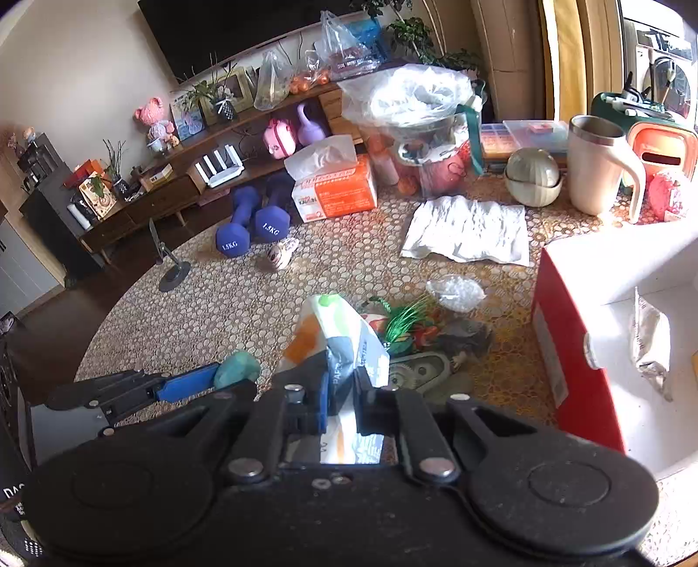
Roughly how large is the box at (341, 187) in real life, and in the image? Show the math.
Physical size ~ 13.3 cm
Opposite edges: (292, 198), (373, 180)
Size in pixels = sqrt((373 - 292)**2 + (198 - 180)**2) = 83 px
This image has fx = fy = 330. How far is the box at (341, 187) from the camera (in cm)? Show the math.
Depth = focal length * physical size / size in pixels = 330 * 13.3 / 83 = 52.9 cm
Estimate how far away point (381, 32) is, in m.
1.303
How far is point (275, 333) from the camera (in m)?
0.415
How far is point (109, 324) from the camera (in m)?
0.584
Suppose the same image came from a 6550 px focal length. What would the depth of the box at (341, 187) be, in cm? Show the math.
Depth = focal length * physical size / size in pixels = 6550 * 13.3 / 83 = 1049.6 cm
